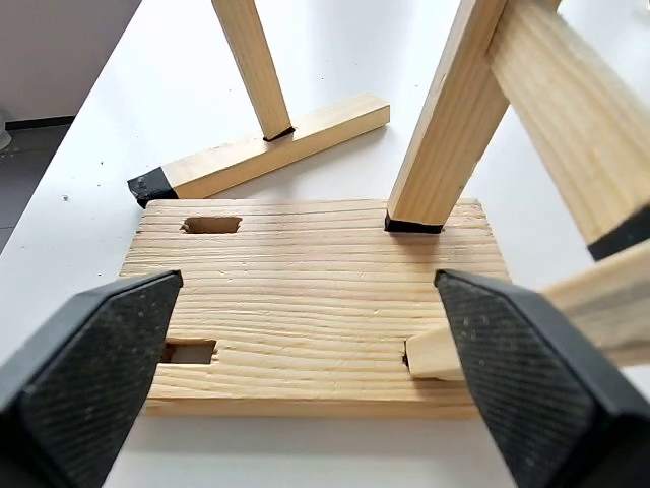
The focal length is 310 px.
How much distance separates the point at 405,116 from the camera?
0.299 metres

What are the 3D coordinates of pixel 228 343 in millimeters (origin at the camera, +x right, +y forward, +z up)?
(-47, 157, -41)

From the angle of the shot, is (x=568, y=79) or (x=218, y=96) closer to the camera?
(x=568, y=79)

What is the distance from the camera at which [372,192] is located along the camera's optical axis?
0.247 meters

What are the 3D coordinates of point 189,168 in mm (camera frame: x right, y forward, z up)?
(-103, 242, 73)

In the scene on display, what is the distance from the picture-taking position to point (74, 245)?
0.231 m

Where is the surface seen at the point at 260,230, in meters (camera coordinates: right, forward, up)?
(-0.039, 0.198, 0.020)

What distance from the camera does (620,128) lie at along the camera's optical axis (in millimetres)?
77

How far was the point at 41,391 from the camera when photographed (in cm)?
4.9

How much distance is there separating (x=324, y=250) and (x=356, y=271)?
0.080 feet

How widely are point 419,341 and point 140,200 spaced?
0.696 feet

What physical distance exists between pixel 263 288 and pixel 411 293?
0.270 feet

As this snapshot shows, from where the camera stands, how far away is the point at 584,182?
0.278ft

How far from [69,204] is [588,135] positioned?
0.329 m

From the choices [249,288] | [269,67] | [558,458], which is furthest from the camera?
[269,67]

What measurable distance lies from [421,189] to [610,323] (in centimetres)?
11.5

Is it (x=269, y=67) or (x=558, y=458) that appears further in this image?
(x=269, y=67)

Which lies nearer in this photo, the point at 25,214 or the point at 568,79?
the point at 568,79

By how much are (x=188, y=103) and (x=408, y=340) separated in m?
0.326

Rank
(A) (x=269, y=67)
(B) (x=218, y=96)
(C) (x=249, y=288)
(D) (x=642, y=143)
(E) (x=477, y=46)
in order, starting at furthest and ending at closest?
(B) (x=218, y=96) > (A) (x=269, y=67) > (C) (x=249, y=288) > (E) (x=477, y=46) > (D) (x=642, y=143)

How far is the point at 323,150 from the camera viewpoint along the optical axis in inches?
10.94

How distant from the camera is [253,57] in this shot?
21.5cm

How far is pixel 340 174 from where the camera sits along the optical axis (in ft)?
0.854
